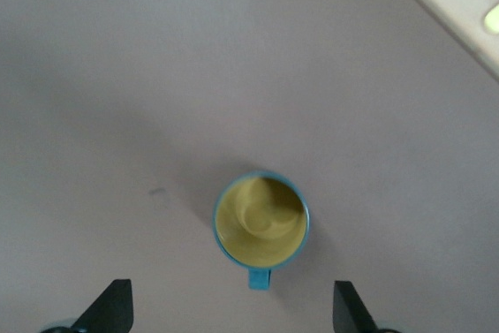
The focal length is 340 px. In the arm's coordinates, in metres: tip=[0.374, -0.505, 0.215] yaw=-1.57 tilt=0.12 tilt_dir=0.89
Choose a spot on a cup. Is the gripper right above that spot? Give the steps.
Cup: at (260, 215)
Spot straight below the gripper: (264, 224)
Gap right in the image ≈ -0.004 m
Gap up in the image ≈ 0.009 m
Image right, in the arm's axes = (cos(yaw), sin(yaw)) = (cos(-1.57), sin(-1.57)) = (0.001, -1.000)
Image up, in the arm's axes = (-sin(yaw), cos(yaw)) = (1.000, 0.001)
Move = gap right * image right + gap up * image up = -0.004 * (0.001, -1.000) + 0.009 * (1.000, 0.001) = (0.009, 0.004) m
New position = tip + move = (0.374, -0.505) + (0.009, 0.004) = (0.383, -0.501) m
Length of the move = sqrt(0.009^2 + 0.004^2) = 0.010 m
Lined up (within 0.02 m)? 0.010 < 0.02, so yes
